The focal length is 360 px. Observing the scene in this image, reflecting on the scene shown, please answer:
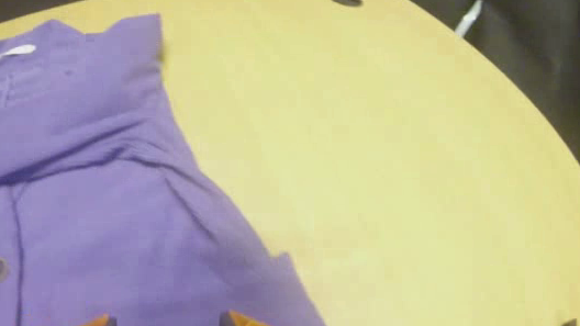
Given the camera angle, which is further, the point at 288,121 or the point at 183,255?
the point at 288,121

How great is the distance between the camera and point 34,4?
16.38 inches

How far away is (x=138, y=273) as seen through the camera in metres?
0.19

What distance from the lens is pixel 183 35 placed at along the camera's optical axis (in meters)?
0.40

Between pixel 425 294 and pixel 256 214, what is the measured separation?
0.453 feet

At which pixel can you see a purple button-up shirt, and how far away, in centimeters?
(69, 227), 20.1 centimeters

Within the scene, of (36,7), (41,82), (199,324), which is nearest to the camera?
(199,324)

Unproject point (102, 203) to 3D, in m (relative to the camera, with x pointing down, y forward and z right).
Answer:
(0.034, 0.220, -0.130)

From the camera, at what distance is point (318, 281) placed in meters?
0.21

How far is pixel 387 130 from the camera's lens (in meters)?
0.32

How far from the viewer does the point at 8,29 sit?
39.7cm

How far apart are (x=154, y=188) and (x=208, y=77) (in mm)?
158

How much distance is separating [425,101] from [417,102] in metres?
0.01

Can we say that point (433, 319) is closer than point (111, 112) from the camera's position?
Yes

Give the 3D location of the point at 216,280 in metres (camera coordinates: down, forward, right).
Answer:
(0.080, 0.196, -0.039)

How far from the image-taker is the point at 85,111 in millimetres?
242

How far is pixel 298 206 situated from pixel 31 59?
373 millimetres

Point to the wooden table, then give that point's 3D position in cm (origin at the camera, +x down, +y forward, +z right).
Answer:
(387, 175), at (1.1, 28.0, 8.0)

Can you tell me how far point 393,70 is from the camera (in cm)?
39.0
